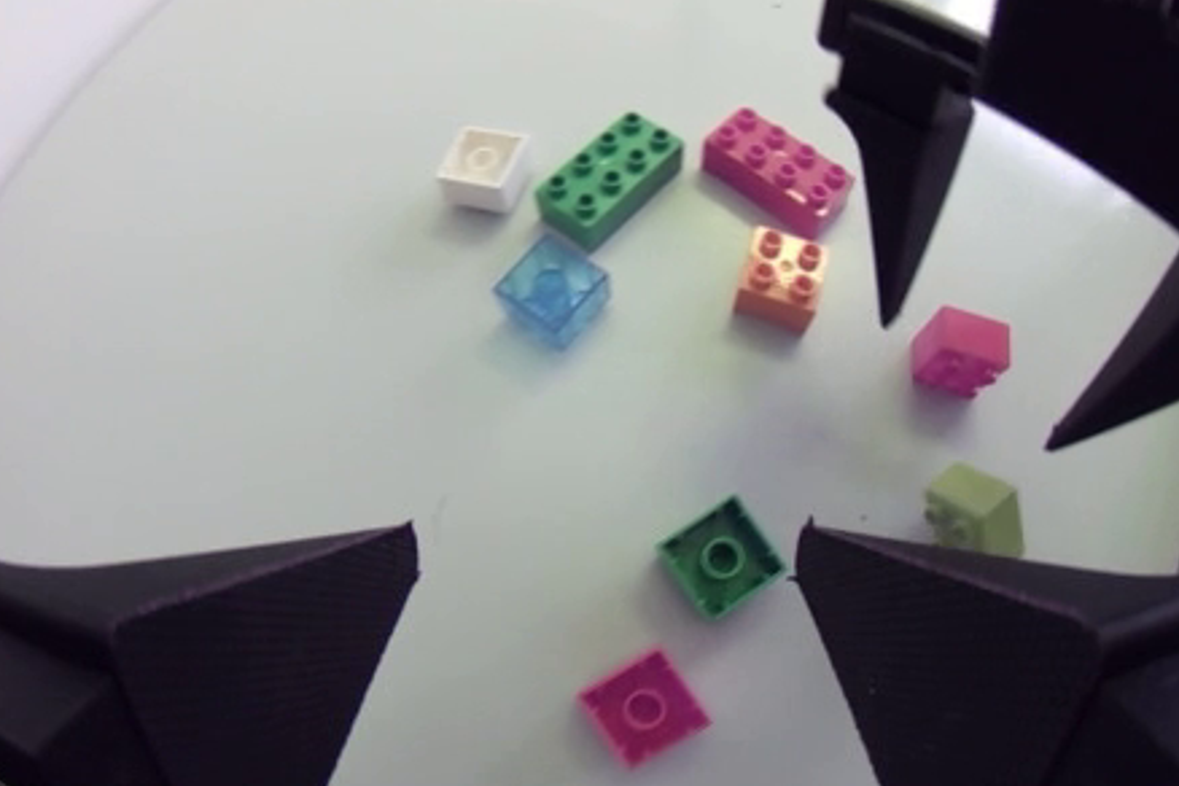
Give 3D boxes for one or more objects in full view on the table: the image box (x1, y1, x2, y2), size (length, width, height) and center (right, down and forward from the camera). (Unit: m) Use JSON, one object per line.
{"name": "green toy brick", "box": [659, 498, 783, 619], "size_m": [0.031, 0.031, 0.022], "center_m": [0.043, 0.056, 0.196]}
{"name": "pink toy brick", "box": [910, 307, 1009, 398], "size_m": [0.032, 0.023, 0.031], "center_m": [0.142, -0.013, 0.208]}
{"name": "orange toy brick", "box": [735, 226, 826, 334], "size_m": [0.035, 0.031, 0.023], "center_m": [0.075, -0.043, 0.229]}
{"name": "translucent blue toy brick", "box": [495, 237, 611, 350], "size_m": [0.035, 0.033, 0.023], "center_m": [-0.013, -0.035, 0.233]}
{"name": "white toy brick", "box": [436, 127, 530, 213], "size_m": [0.036, 0.036, 0.023], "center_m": [-0.045, -0.097, 0.258]}

